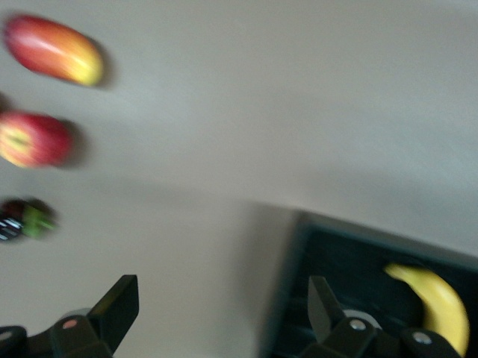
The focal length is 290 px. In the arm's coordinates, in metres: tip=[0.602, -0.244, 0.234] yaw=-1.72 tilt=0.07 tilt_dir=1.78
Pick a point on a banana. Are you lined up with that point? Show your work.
Banana: at (445, 318)
Going straight down, the gripper lands at: (245, 207)
Offset right in the image ≈ 0.259 m
Offset up in the image ≈ -0.144 m
Image right, in the arm's axes = (cos(yaw), sin(yaw)) = (cos(-1.72), sin(-1.72)) = (-0.149, -0.989)
Image up, in the arm's axes = (-sin(yaw), cos(yaw)) = (0.989, -0.149)
Move = offset right * image right + offset up * image up = 0.259 * (-0.149, -0.989) + (-0.144) * (0.989, -0.149) = (-0.181, -0.235) m
New position = tip + move = (0.602, -0.244) + (-0.181, -0.235) = (0.421, -0.479) m
Distance to move = sqrt((-0.181)^2 + (-0.235)^2) = 0.297 m
Lined up (within 0.02 m)? 0.297 >= 0.02, so no
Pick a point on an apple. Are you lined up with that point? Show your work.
Apple: at (35, 139)
Going straight down, the gripper lands at: (245, 207)
Offset right in the image ≈ -0.246 m
Offset up in the image ≈ 0.097 m
Image right, in the arm's axes = (cos(yaw), sin(yaw)) = (cos(-1.72), sin(-1.72)) = (-0.149, -0.989)
Image up, in the arm's axes = (-sin(yaw), cos(yaw)) = (0.989, -0.149)
Move = offset right * image right + offset up * image up = -0.246 * (-0.149, -0.989) + 0.097 * (0.989, -0.149) = (0.133, 0.229) m
New position = tip + move = (0.602, -0.244) + (0.133, 0.229) = (0.735, -0.015) m
Distance to move = sqrt(0.133^2 + 0.229^2) = 0.265 m
Lined up (within 0.02 m)? 0.265 >= 0.02, so no
